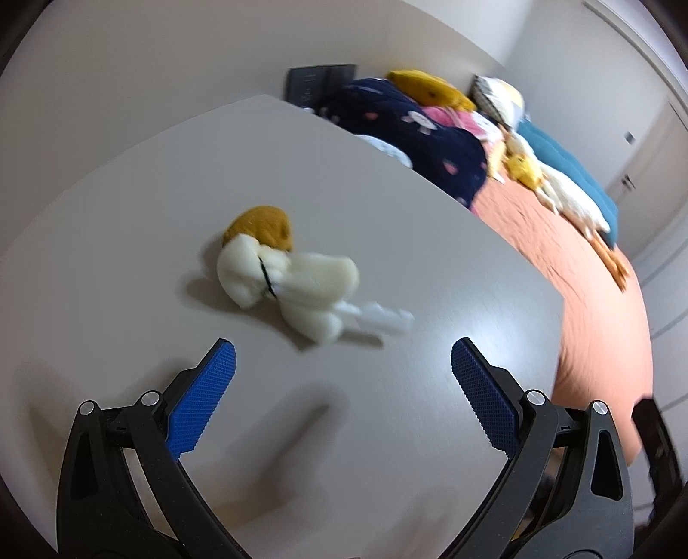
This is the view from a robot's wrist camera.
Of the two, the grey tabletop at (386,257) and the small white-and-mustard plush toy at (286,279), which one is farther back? The grey tabletop sits farther back.
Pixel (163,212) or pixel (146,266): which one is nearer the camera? Pixel (146,266), by the look of it.
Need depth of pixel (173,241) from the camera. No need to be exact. Looks like 0.16 metres.
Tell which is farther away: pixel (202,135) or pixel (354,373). Pixel (202,135) is further away.
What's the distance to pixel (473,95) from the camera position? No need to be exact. 1.22 metres from the camera.
